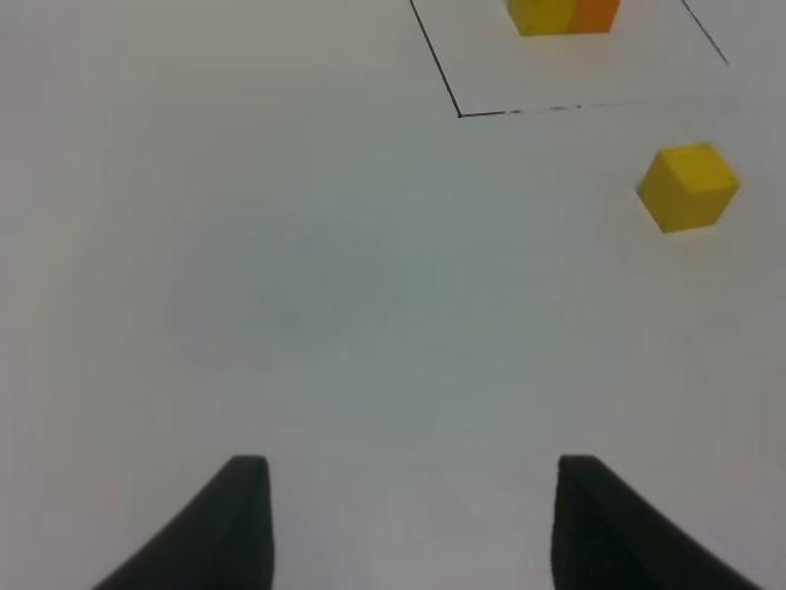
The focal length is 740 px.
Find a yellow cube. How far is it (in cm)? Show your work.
Pixel: (688, 184)
Endpoints: (661, 150), (713, 222)
Size in pixels = sqrt((713 - 661)**2 + (222 - 150)**2) = 89 px
True size ~ 5.7 cm
Distance from the camera = focal length * true size / size in pixels = 740 * 5.7 / 89 = 47.4 cm
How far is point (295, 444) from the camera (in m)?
0.381
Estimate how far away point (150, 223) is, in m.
0.466
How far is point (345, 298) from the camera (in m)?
0.438
